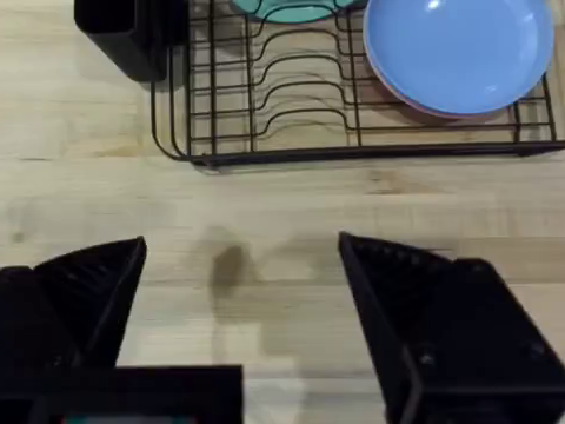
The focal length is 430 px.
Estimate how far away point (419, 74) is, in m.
0.414
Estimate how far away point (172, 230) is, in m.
0.447
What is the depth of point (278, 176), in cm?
45.1
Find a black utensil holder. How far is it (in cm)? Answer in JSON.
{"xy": [131, 34], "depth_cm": 34.5}
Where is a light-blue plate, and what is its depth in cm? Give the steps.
Pixel: (460, 53)
Edges: (367, 59), (550, 59)
Apparent size = 550 − 367 = 183 px
Real size ≈ 17.0 cm
Depth = focal length × real size ÷ apparent size = 430 × 17.0 ÷ 183 = 39.9 cm
